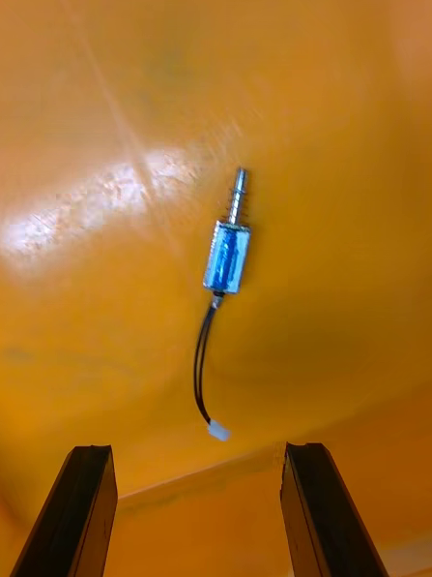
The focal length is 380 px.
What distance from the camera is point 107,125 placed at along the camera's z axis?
16.2 cm

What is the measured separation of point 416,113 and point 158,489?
223 mm

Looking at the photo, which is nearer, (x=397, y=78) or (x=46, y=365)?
(x=397, y=78)

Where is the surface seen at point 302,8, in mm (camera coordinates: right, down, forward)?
(35, -114, 152)

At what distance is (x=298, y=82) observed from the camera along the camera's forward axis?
0.522 feet

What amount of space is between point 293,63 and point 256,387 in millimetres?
150

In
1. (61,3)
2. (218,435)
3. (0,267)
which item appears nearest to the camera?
(61,3)

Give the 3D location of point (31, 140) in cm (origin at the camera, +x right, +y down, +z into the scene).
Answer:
(-8.2, -6.6, 16.3)

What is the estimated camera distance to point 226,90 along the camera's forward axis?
0.159 metres

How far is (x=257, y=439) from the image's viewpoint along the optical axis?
20.2 cm

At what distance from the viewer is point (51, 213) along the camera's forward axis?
0.563ft

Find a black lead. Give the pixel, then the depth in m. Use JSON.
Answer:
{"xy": [226, 256], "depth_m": 0.165}

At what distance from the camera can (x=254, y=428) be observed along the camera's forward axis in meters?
0.200

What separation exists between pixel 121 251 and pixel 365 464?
14.8 centimetres

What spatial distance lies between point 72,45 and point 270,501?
21.9cm

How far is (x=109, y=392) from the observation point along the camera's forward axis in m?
0.195

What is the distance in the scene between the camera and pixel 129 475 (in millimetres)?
208

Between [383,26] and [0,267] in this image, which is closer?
[383,26]
